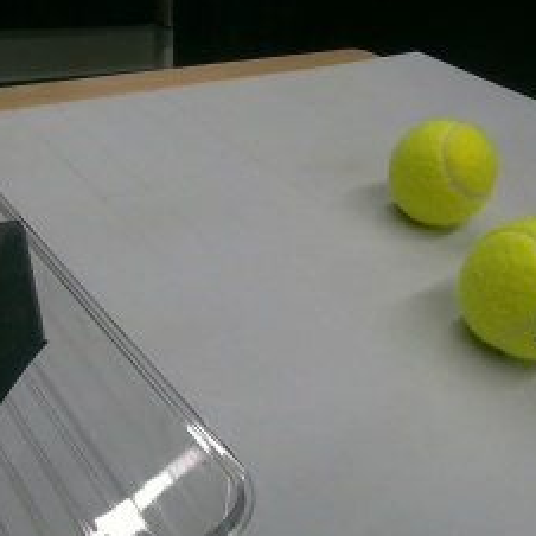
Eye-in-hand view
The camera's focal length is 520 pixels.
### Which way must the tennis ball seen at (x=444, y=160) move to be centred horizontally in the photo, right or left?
left

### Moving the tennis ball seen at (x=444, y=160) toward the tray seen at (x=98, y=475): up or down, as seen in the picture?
down

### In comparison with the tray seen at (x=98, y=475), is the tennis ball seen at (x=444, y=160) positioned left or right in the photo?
right

